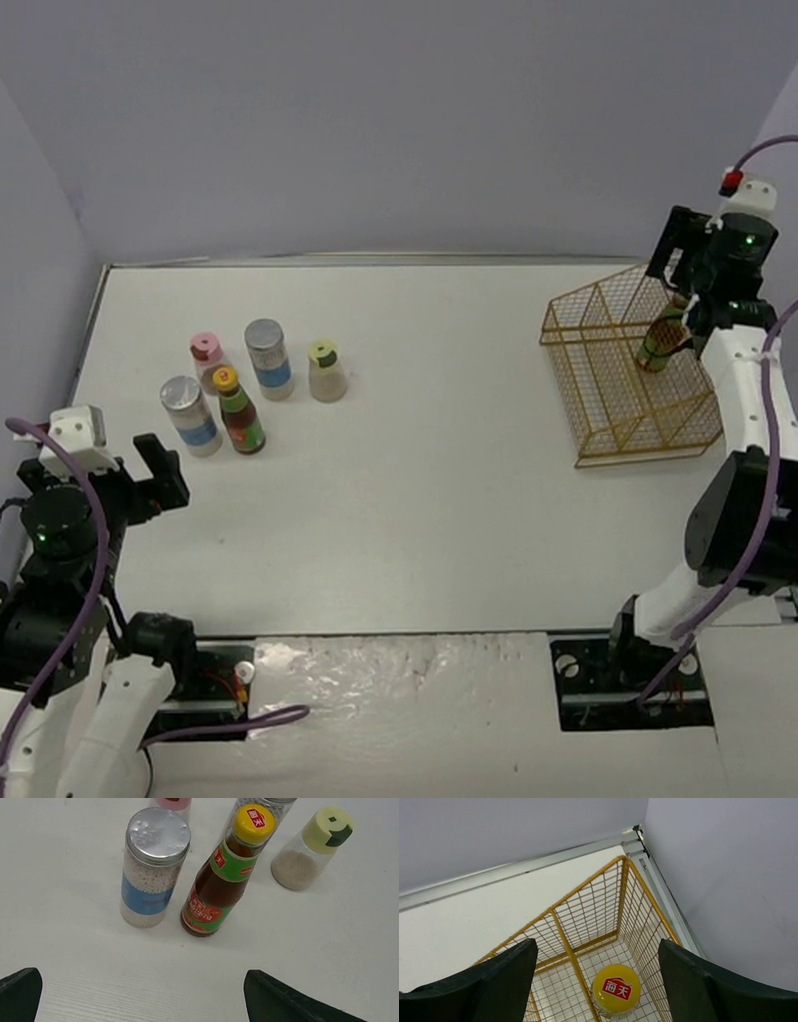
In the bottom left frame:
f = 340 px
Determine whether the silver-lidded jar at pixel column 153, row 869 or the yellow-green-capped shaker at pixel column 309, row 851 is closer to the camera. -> The silver-lidded jar
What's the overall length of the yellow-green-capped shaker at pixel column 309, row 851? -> Approx. 11.3 cm
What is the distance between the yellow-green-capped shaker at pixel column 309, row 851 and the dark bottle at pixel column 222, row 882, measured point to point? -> Approx. 16.4 cm
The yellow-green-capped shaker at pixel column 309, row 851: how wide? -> Approx. 5.1 cm
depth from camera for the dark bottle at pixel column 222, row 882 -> Approx. 31.7 cm
